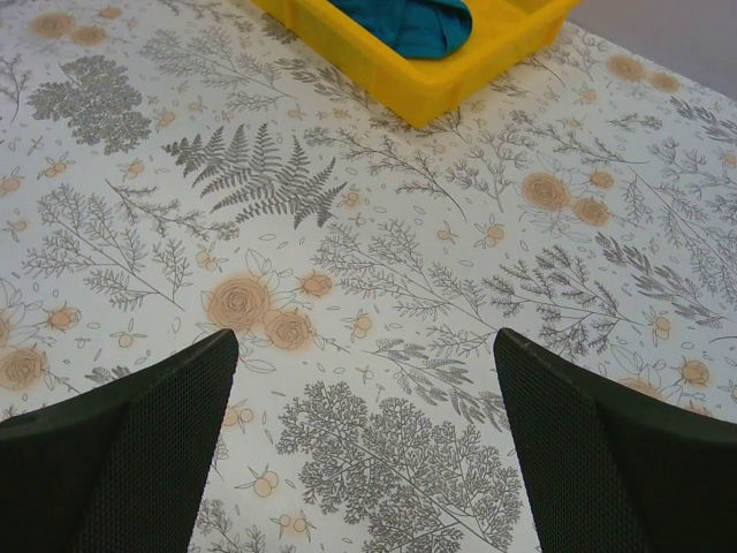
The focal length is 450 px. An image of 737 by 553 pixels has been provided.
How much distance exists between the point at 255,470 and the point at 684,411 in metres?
0.241

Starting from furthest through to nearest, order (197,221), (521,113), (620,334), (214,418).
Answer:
(521,113)
(197,221)
(620,334)
(214,418)

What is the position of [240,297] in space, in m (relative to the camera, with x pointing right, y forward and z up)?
(-0.091, 0.319, -0.011)

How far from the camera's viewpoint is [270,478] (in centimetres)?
26.7

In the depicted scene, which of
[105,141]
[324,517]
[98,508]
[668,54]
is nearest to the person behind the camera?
[98,508]

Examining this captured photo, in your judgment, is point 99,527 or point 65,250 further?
point 65,250

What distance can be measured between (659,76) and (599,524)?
1.712ft

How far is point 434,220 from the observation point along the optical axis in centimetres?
36.0

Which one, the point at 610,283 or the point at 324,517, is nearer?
the point at 324,517

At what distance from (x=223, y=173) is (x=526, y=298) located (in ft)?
0.846

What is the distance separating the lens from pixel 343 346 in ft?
1.009

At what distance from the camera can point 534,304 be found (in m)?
0.331

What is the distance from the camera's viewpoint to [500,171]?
38.8cm

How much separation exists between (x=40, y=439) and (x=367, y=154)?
0.353m

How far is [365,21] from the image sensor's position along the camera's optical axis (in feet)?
1.371

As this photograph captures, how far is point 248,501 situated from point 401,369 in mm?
122

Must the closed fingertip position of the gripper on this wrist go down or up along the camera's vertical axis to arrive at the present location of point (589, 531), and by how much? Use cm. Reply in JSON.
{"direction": "down", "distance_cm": 2.9}

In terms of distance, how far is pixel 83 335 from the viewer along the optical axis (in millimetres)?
299

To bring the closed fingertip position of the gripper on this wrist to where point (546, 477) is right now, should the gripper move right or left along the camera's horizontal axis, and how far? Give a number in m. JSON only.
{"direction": "right", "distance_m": 0.044}

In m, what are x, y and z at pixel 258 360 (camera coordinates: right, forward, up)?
(-0.073, 0.300, -0.052)

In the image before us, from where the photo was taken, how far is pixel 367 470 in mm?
273

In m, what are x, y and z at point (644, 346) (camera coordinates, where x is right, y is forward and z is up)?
(0.197, 0.321, -0.046)

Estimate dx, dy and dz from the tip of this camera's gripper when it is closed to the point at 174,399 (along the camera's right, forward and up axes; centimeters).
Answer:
(-4.3, -4.7, -0.8)

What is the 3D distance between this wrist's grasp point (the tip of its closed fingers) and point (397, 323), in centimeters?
17.0

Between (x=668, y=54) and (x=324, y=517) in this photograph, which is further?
(x=668, y=54)

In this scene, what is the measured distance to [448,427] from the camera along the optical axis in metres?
0.287

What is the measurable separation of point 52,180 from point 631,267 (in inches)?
18.17
